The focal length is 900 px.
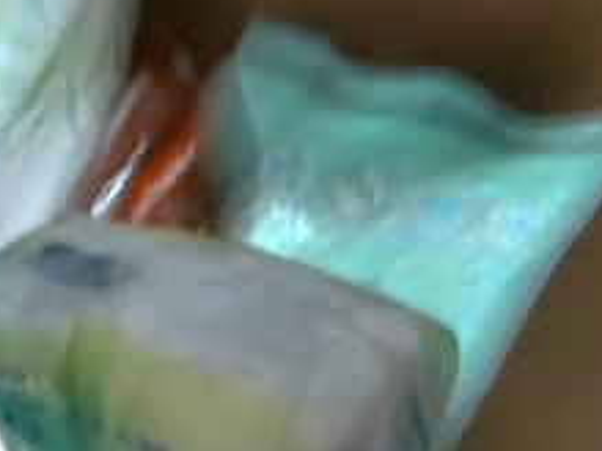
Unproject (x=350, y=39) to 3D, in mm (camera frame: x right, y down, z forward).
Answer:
(11, -44, 215)

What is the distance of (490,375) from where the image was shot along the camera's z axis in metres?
0.212

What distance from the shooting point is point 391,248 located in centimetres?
18.9

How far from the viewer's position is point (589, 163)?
19.0 centimetres

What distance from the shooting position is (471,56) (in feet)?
0.672

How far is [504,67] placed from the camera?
20.3 centimetres

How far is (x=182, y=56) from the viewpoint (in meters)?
0.224

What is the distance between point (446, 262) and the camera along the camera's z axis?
0.618 feet

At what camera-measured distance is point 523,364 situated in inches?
8.31

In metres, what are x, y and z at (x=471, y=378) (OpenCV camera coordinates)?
(0.039, 0.035, 0.207)

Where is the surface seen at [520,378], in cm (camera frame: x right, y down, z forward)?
(5.1, 3.6, 21.2)

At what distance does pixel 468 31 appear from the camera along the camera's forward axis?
0.204 meters
